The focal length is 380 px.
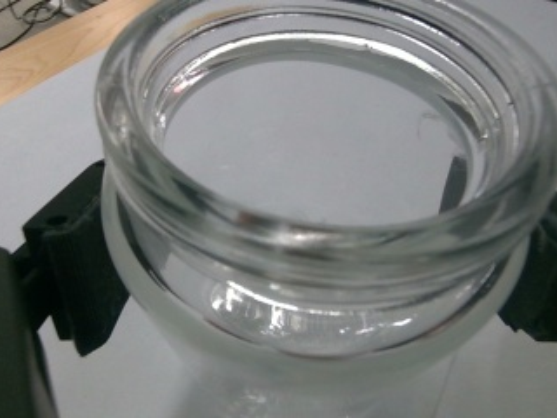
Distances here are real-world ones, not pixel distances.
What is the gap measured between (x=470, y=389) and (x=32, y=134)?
0.878 ft

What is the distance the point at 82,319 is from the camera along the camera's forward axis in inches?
3.02

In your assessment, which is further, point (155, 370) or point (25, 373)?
point (155, 370)

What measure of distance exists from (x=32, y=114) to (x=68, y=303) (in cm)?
21.8

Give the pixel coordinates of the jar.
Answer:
[333, 175]

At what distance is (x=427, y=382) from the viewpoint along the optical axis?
0.150 meters

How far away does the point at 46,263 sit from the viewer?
0.236ft

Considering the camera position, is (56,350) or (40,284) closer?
(40,284)

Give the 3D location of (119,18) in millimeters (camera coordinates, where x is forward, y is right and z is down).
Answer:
(353, -151, -181)

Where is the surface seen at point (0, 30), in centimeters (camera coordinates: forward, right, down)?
(143.1, -107.6, -69.2)

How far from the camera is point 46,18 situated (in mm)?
1486

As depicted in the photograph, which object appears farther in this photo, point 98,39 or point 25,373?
point 98,39

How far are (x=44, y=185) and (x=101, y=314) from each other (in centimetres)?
15.8

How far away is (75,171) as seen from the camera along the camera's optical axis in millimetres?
211

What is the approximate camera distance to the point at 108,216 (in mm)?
80

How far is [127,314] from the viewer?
16.1cm

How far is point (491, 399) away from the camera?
5.76 inches
